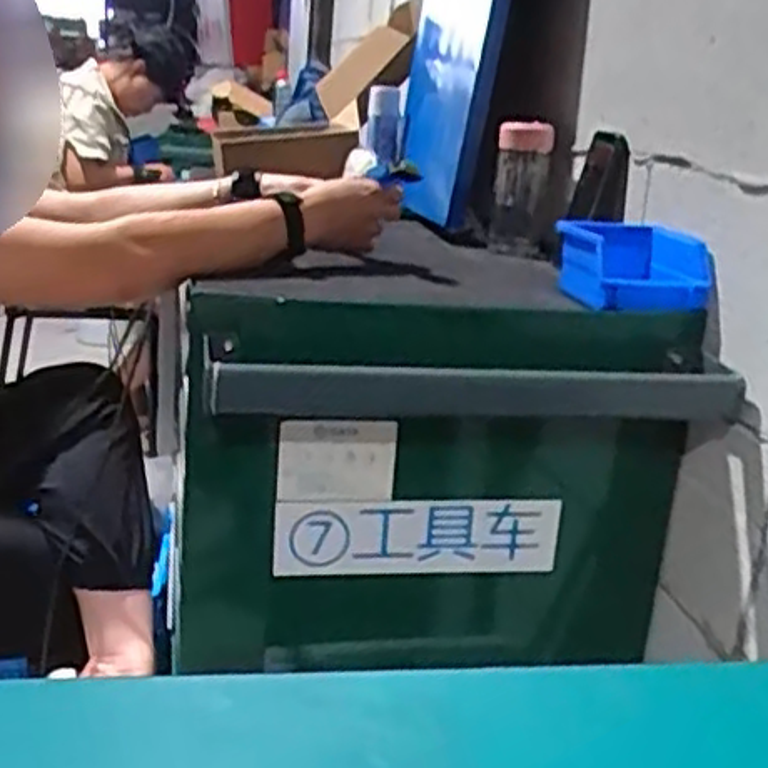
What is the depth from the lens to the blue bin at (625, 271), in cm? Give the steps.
Edge pixels: (558, 268), (713, 267)
Actual span parallel to the image plane ≈ 15.1 cm
Span in pixels = sqrt((713 - 558)^2 + (268 - 267)^2) = 155 px
Focal length ≈ 980 px
Distance from the camera = focal length * actual span / span in pixels = 980 * 15.1 / 155 = 95.5 cm
